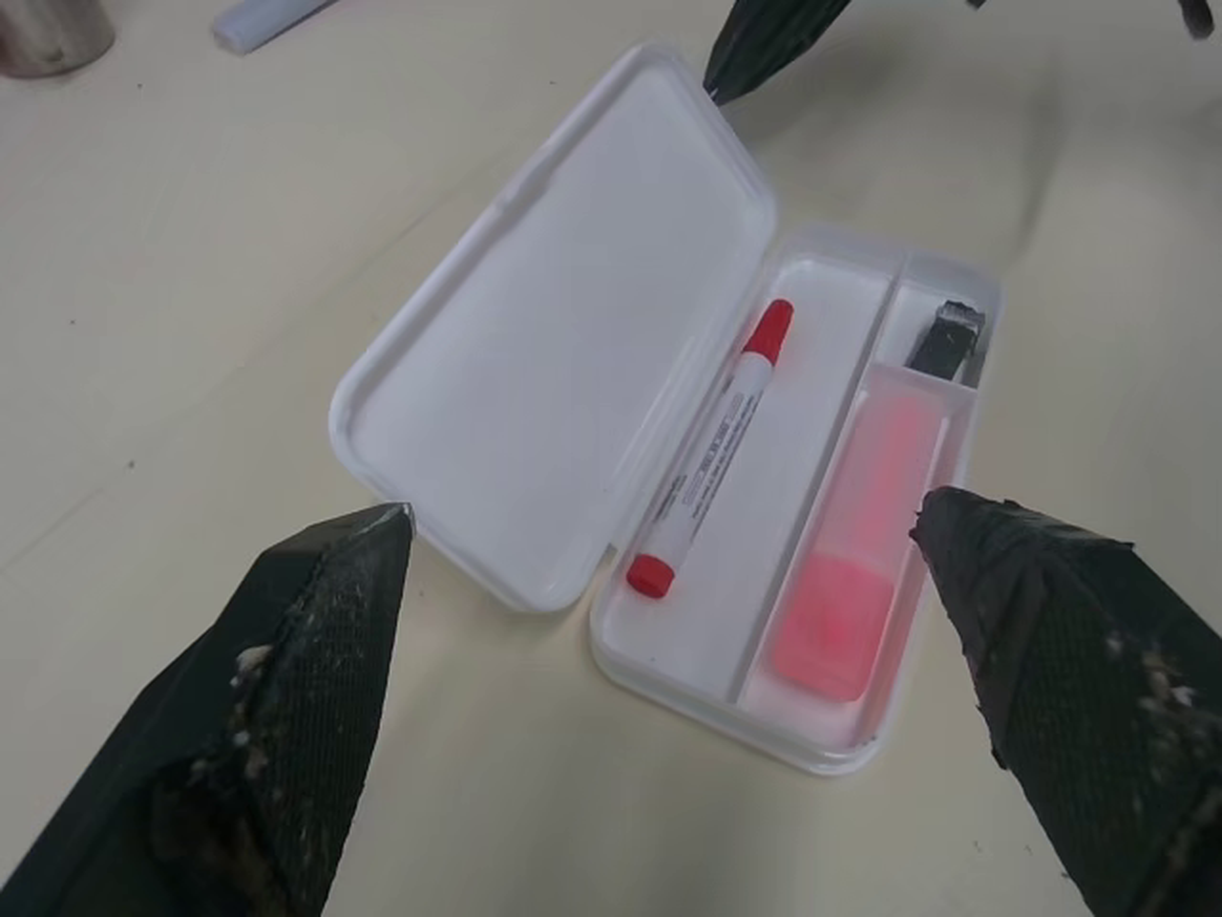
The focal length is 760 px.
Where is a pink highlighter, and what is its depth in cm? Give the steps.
Location: (837, 606)
Endpoints: (819, 527), (905, 553)
Span in pixels = √((905 - 819)² + (553 - 527)²) = 90 px
Actual span ≈ 2.6 cm
Depth = focal length × actual span / span in pixels = 760 × 2.6 / 90 = 22.0 cm
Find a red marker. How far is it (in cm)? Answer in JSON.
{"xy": [694, 488], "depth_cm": 23.4}
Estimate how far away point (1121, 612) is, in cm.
6.7
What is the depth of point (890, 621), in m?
0.214
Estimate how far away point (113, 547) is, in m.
0.247
